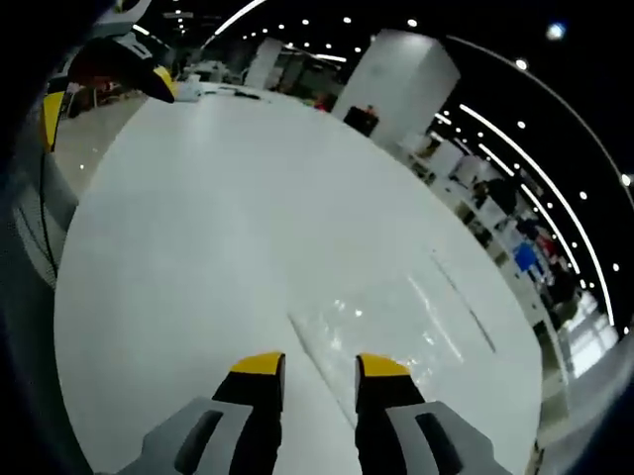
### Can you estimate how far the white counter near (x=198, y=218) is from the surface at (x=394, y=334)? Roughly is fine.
26 centimetres

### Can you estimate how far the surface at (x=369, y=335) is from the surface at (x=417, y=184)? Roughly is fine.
88 centimetres

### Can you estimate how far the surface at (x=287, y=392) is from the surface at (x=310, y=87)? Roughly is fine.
536 centimetres

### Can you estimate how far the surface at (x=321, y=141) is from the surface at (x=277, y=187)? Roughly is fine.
42 centimetres

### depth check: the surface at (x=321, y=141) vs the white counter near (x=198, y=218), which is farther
the surface at (x=321, y=141)

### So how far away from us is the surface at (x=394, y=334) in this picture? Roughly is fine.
22 centimetres

